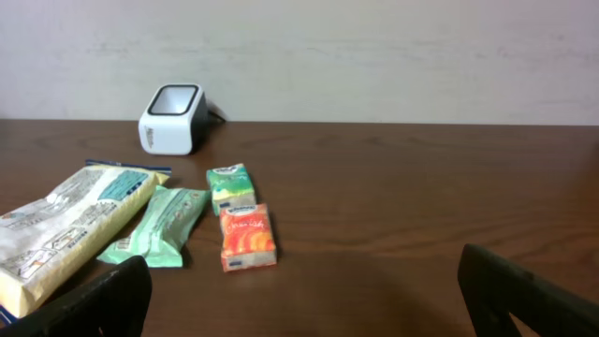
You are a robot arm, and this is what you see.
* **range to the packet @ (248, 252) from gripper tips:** 20.3 centimeters
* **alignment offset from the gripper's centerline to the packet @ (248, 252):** left: 4.7 centimeters / down: 12.1 centimeters
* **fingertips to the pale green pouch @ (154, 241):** 24.1 centimeters
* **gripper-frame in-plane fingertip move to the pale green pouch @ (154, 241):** left: 13.7 centimeters / down: 11.5 centimeters
